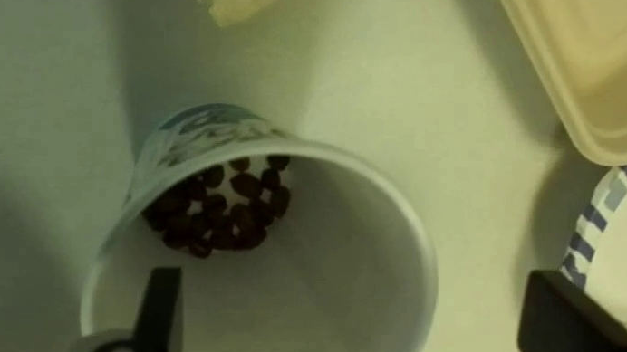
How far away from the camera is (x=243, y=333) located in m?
0.215

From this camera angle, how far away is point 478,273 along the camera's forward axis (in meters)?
0.310

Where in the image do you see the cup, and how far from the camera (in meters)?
(317,290), 0.218 meters

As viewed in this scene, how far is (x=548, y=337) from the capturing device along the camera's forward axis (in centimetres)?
15.7

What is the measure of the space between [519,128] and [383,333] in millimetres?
139

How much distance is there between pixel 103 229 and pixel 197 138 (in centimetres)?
10.0

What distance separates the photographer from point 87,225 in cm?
25.8

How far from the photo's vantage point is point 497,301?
318 mm

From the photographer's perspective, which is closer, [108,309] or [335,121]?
[108,309]

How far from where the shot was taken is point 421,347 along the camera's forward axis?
173 millimetres

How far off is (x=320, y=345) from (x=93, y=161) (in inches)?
4.55

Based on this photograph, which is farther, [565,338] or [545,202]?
[545,202]

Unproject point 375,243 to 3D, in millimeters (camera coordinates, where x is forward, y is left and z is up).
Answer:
(190, -17, -19)

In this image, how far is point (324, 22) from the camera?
25.6cm

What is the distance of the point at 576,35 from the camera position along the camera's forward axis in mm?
280

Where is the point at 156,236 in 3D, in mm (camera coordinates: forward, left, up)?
(250, 61, -23)

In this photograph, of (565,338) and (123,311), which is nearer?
(565,338)

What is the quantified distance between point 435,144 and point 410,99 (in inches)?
0.90
